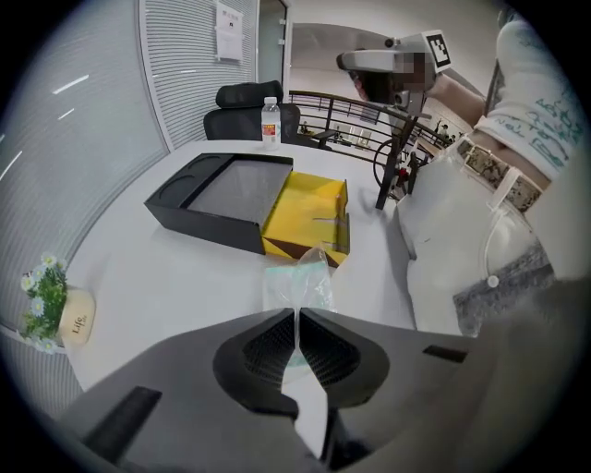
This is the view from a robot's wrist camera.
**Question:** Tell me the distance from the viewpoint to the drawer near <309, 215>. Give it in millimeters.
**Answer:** approx. 288 mm

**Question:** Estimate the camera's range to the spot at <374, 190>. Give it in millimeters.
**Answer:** approx. 376 mm

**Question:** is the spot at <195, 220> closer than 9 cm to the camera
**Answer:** no

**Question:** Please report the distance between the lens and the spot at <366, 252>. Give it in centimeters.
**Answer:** approx. 25.1 cm

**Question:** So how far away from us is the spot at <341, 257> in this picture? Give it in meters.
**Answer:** approx. 0.195 m

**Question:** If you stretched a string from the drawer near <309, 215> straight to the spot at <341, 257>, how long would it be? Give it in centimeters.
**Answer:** approx. 12.5 cm

